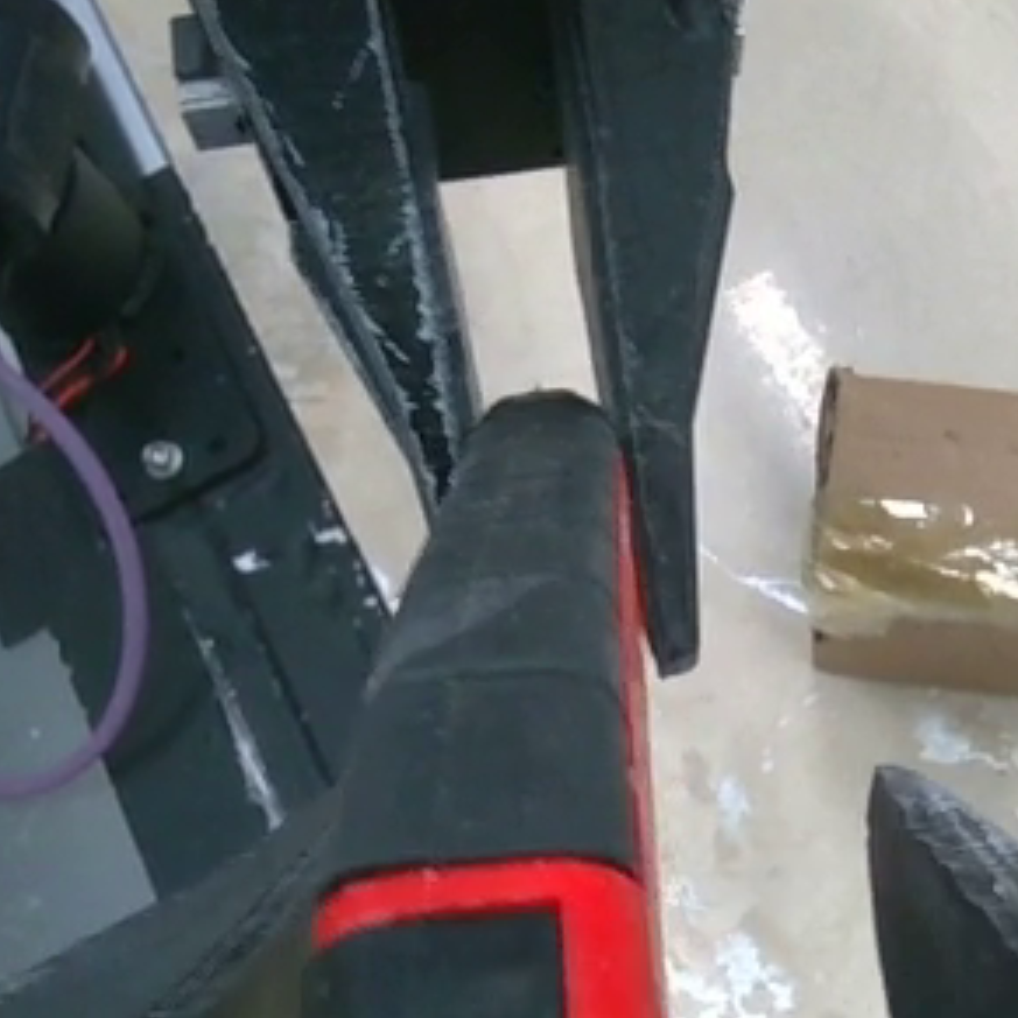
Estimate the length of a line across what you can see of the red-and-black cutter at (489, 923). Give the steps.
Actual size ≈ 1.6 cm
Opposite edges: (317, 937), (656, 911)
Size in pixels = sqrt((656 - 317)^2 + (937 - 911)^2) = 340 px
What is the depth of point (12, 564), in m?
0.49
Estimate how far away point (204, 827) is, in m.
0.46
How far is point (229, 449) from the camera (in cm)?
48.5
